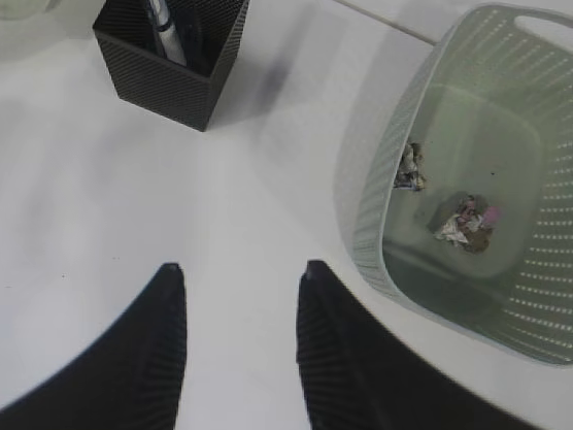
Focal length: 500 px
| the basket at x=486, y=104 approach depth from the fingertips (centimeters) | 29 |
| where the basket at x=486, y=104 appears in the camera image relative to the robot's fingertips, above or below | above |
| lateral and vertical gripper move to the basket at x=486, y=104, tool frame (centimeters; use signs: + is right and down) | [21, 5] |
